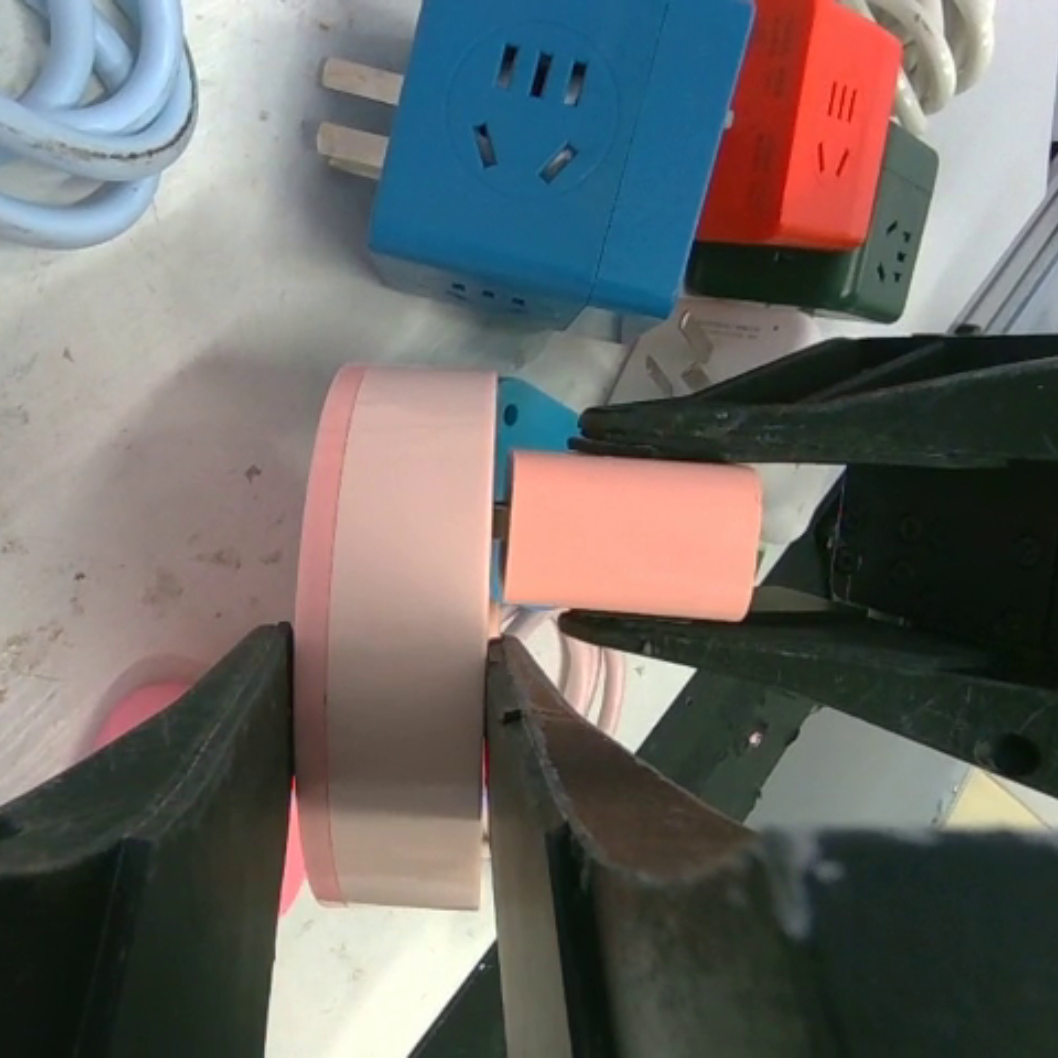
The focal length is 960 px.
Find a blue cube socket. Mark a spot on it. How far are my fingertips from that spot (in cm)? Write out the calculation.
Where the fingertips would meet: pixel (389, 649), depth ≈ 14.9 cm
Blue cube socket: pixel (567, 98), depth ≈ 17.1 cm
Ahead = object depth - fingertip depth = 17.1 - 14.9 = 2.2 cm
Right of the fingertips ≈ 3.1 cm
Down from the fingertips ≈ -9.7 cm
Straight-line distance = √(ahead² + right² + down²) = √(2.2² + 3.1² + (-9.7)²) = 10.4 cm
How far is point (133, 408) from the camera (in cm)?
19.3
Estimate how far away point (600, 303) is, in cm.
17.7
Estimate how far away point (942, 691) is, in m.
0.166
